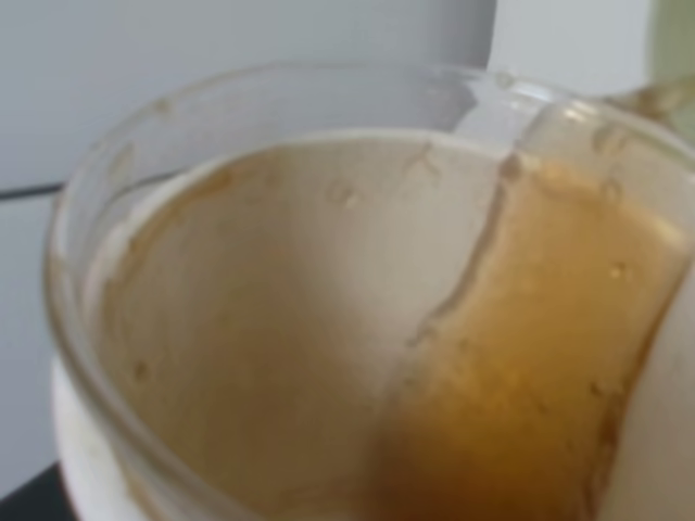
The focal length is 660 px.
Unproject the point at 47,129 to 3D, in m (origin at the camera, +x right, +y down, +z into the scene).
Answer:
(-0.125, -0.053, 0.279)

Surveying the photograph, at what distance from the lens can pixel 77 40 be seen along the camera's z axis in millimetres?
278

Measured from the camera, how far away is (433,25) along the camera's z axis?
0.333 metres

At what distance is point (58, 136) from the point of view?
281mm

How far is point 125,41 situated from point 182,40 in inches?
1.04

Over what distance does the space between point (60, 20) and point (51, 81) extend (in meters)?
0.026

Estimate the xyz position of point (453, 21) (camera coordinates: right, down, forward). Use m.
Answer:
(0.053, -0.116, 0.329)

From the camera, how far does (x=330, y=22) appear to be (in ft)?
1.128

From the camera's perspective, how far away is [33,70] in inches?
10.78

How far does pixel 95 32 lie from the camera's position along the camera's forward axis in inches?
11.07

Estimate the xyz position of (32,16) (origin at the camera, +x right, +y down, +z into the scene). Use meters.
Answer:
(-0.128, -0.097, 0.271)

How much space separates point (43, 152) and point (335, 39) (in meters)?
0.155

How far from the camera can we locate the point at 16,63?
273 mm

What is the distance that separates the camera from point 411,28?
33.8cm

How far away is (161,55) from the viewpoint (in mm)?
299

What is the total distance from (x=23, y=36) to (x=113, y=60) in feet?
0.116

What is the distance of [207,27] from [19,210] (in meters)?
0.117
